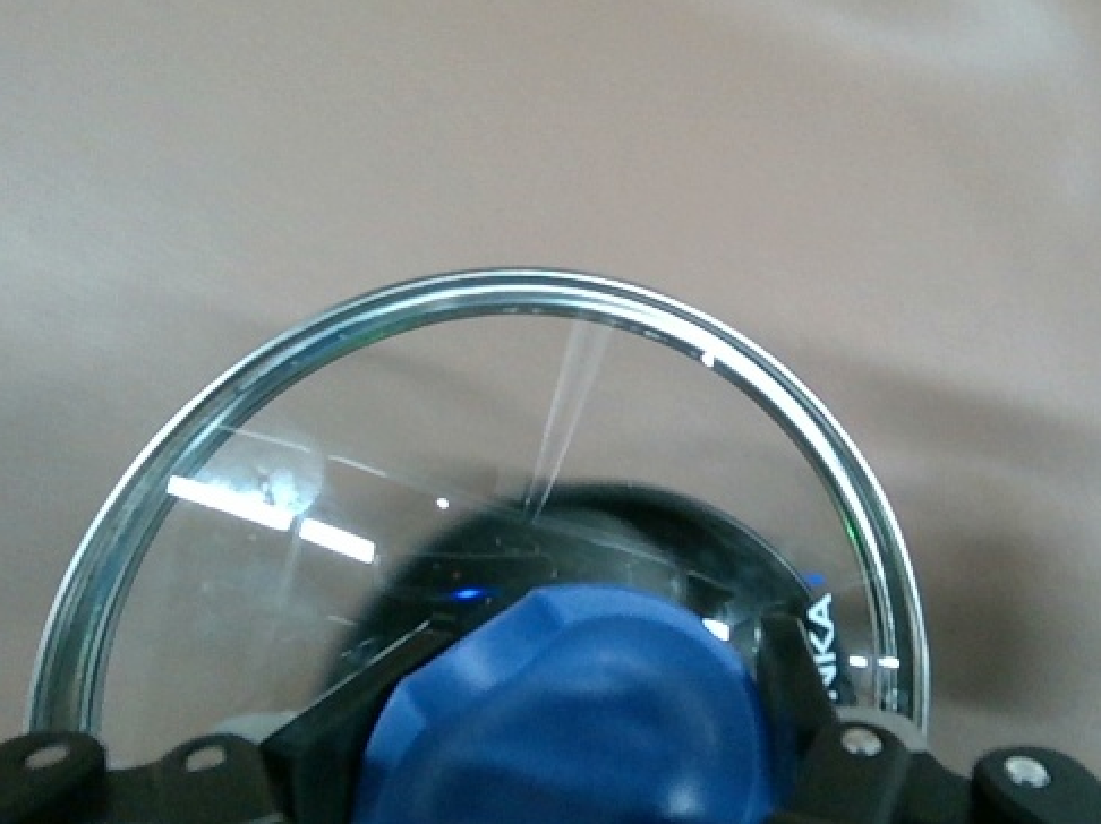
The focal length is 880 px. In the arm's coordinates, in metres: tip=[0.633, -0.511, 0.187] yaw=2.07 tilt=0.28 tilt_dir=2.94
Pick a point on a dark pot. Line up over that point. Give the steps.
Dark pot: at (617, 535)
Going straight down, the gripper lands at: (602, 690)
Error right in the picture ≈ 0.010 m
Error up in the picture ≈ 0.025 m
Picture right, in the arm's axes = (cos(yaw), sin(yaw)) = (cos(2.07), sin(2.07)) = (-0.479, 0.878)
Picture up, in the arm's axes = (-sin(yaw), cos(yaw)) = (-0.878, -0.479)
Move = error right * picture right + error up * picture up = 0.010 * (-0.479, 0.878) + 0.025 * (-0.878, -0.479) = (-0.027, -0.003) m
Goal = tip + move = (0.633, -0.511) + (-0.027, -0.003) = (0.606, -0.514) m
Length of the move = sqrt((-0.027)^2 + (-0.003)^2) = 0.027 m
Lined up to begin with (within 0.02 m)? 0.027 >= 0.02, so no
